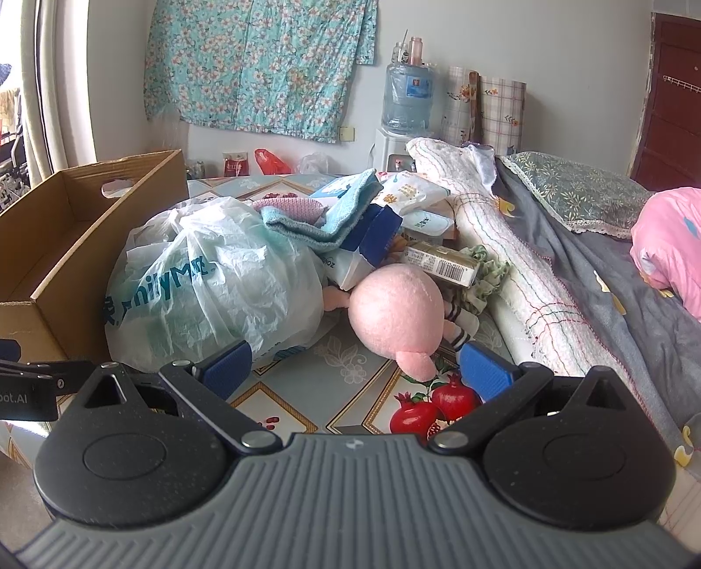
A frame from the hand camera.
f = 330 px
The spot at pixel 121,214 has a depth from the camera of 30 centimetres.
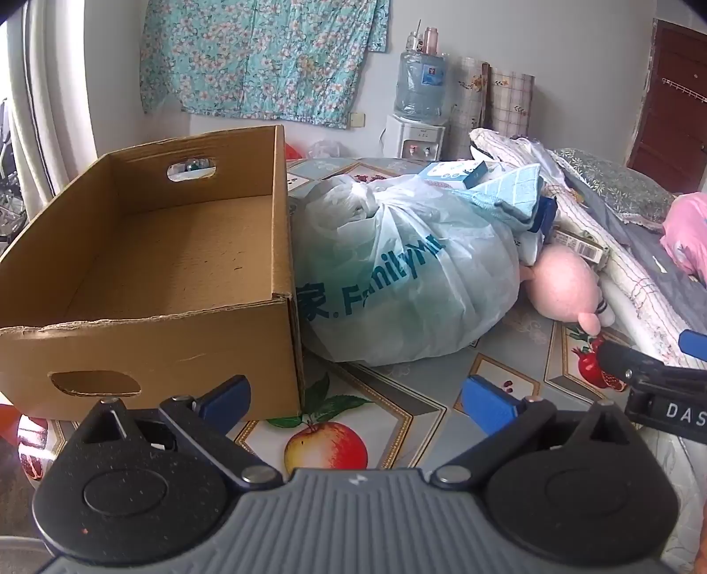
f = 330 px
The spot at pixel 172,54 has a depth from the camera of 119 centimetres.
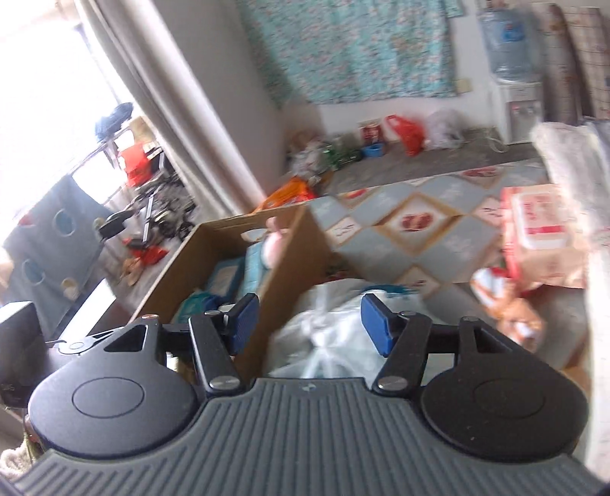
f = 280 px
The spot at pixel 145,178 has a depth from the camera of 195 centimetres.
